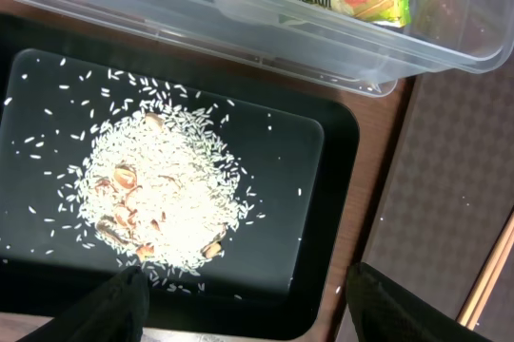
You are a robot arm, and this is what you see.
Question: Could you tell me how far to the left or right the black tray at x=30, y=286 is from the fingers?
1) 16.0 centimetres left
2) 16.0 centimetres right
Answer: 1)

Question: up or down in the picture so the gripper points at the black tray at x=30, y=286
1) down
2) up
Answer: 1)

